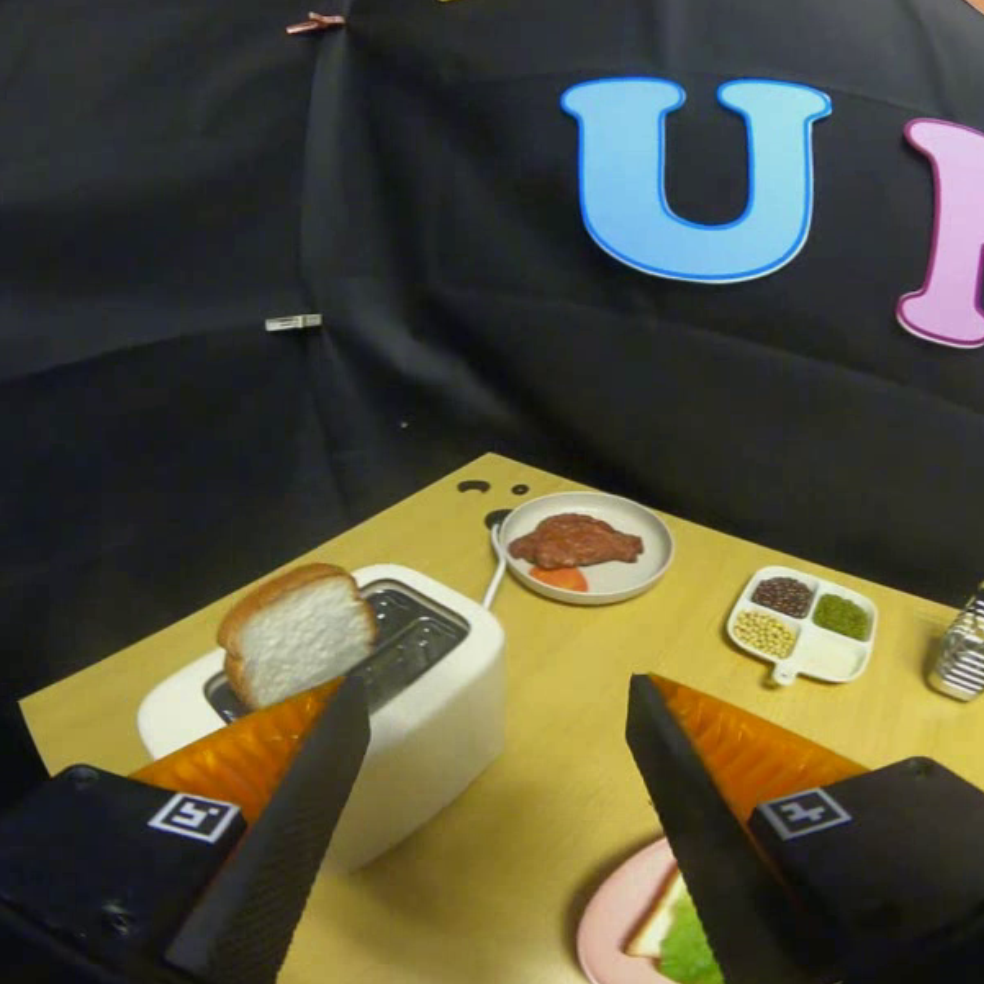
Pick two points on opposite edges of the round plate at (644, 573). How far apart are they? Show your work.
True size ≈ 21.1 cm
Opposite edges: (495, 548), (672, 548)
Apparent size = 672 − 495 = 177 px
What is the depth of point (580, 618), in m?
0.517
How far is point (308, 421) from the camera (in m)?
0.959
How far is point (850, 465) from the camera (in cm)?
56.6
